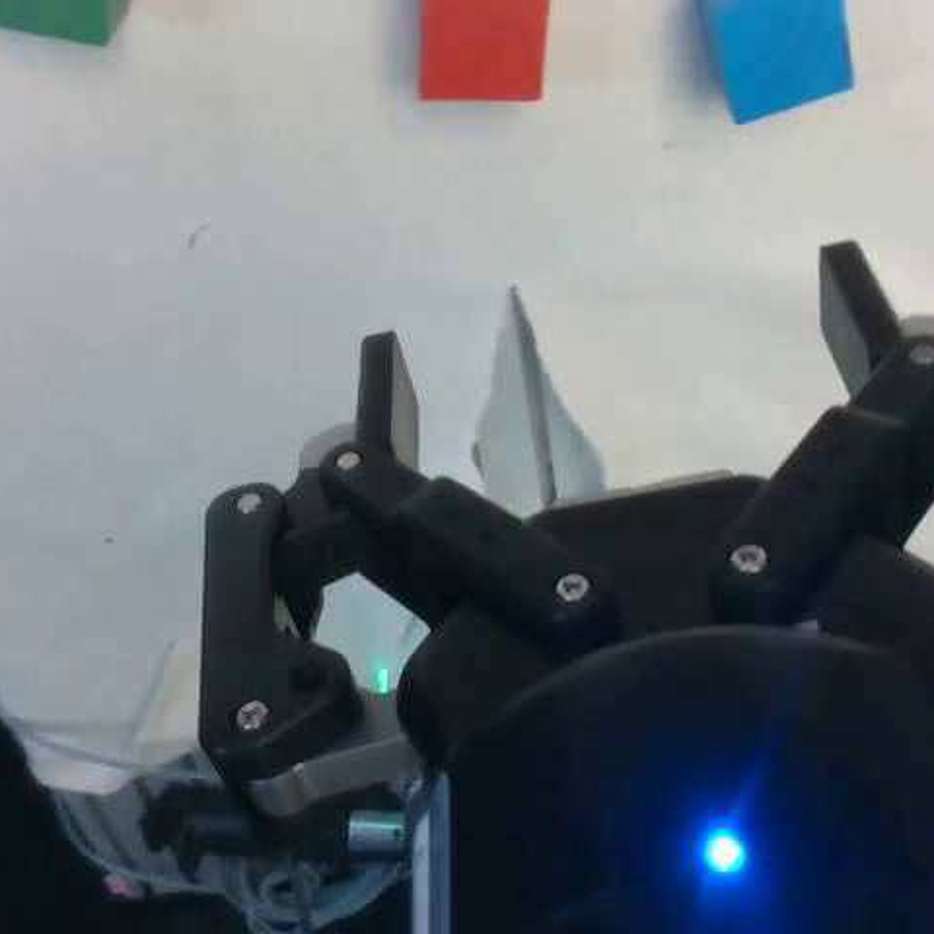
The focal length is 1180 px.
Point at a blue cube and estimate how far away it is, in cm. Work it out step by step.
Position in the image: (781, 57)
Endpoints: (712, 63), (847, 35)
Size in the image = sqrt((847 - 712)^2 + (63 - 35)^2) = 138 px
Actual size ≈ 5.1 cm
Distance from the camera = focal length * actual size / size in the image = 1180 * 5.1 / 138 = 43.6 cm
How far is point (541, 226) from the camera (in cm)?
56.6
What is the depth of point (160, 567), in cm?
71.1
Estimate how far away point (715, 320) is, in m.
0.602
